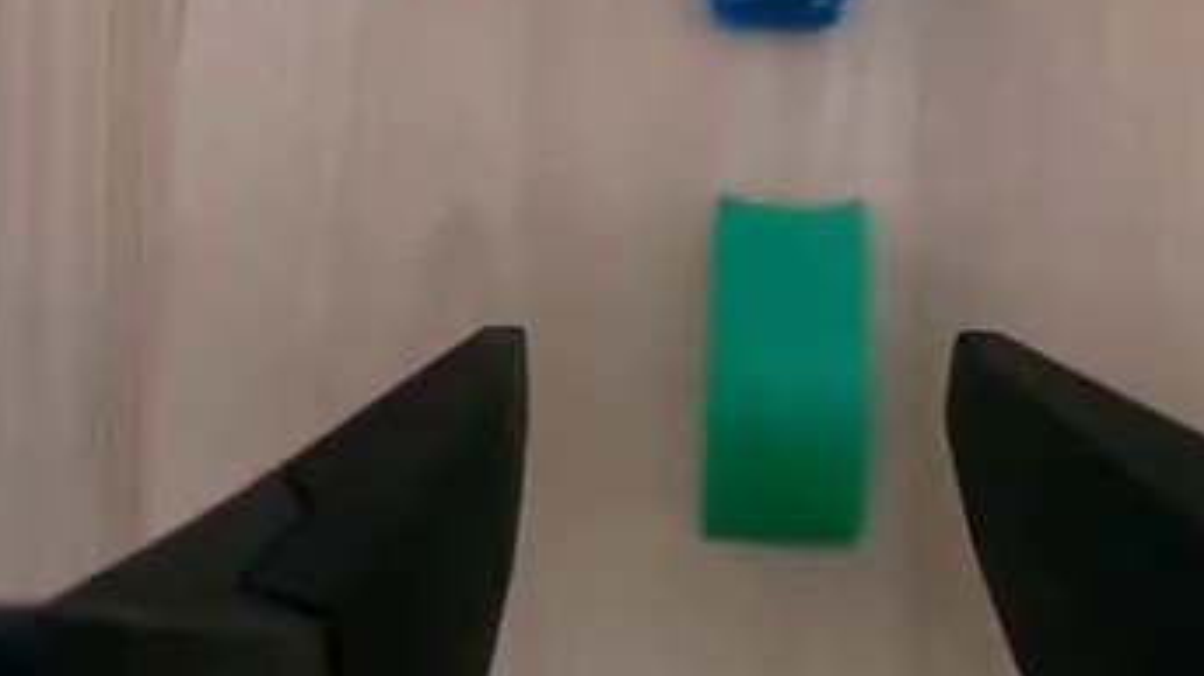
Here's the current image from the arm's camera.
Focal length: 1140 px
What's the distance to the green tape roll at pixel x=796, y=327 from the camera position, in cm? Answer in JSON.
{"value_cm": 12.1}
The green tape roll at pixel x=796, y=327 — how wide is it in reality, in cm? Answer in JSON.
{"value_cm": 1.8}
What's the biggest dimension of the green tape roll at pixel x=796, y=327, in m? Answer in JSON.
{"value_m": 0.036}
